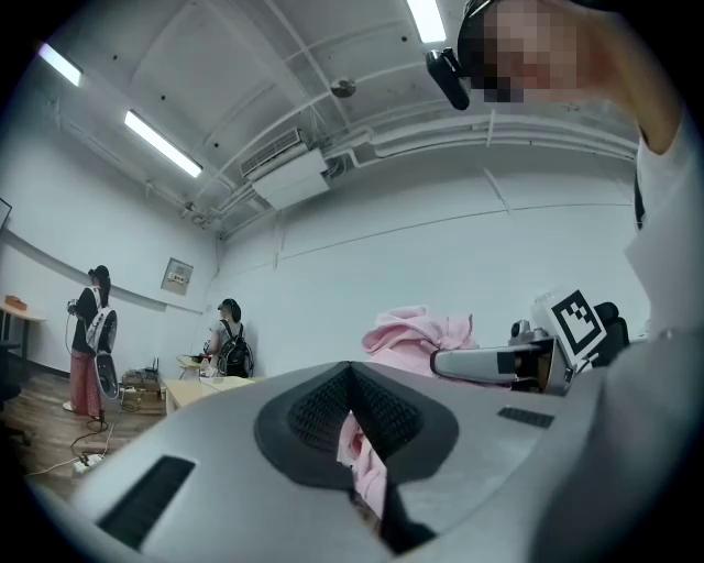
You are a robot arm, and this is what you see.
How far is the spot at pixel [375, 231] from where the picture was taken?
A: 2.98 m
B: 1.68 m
B: 1.68 m

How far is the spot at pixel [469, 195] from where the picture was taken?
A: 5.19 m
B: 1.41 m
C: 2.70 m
B: 1.41 m

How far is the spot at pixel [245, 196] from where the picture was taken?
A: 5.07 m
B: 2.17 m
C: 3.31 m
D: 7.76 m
B: 2.17 m

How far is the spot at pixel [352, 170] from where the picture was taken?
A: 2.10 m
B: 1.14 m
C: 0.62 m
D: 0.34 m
A: 2.10 m

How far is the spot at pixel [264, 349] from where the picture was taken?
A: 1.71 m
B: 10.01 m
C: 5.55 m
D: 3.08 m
A: 1.71 m

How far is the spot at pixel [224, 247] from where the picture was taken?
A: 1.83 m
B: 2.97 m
B: 2.97 m

